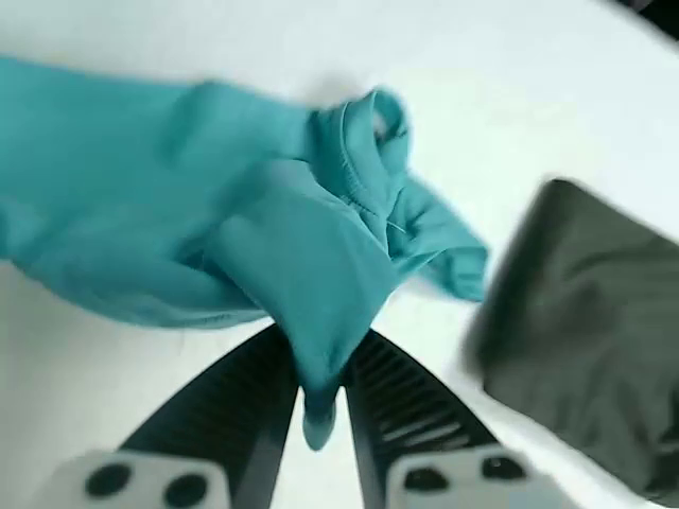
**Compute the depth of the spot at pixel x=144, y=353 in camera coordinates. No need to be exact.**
0.27 meters

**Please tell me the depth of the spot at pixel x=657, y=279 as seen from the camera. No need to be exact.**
0.31 meters

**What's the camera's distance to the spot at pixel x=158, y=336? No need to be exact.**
0.27 meters

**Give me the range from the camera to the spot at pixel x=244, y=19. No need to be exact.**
0.31 meters

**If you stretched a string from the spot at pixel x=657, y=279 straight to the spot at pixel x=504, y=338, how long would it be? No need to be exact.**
0.11 meters

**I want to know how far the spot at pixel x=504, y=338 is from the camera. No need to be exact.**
0.29 meters

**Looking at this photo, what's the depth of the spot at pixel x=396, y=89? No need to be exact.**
0.32 meters

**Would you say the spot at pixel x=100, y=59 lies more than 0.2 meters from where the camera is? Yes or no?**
Yes

